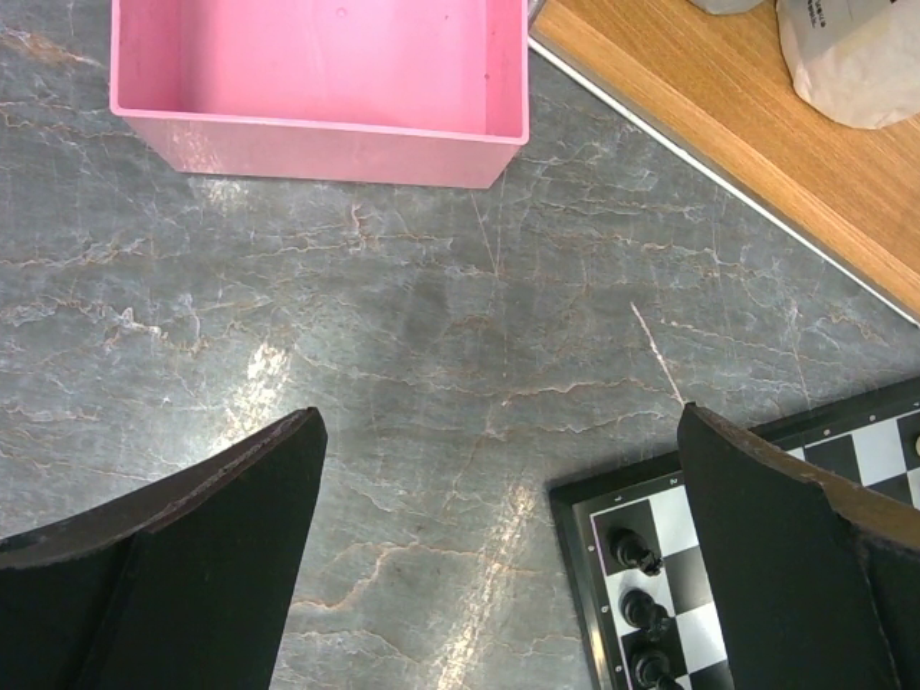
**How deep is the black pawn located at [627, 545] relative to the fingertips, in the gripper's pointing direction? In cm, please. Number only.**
4

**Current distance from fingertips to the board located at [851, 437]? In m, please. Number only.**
0.28

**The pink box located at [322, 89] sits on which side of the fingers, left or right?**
left

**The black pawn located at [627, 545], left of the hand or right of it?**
right

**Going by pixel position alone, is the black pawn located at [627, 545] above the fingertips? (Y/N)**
N.

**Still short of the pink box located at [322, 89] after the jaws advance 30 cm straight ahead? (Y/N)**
N.

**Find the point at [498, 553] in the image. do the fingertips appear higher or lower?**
Higher.

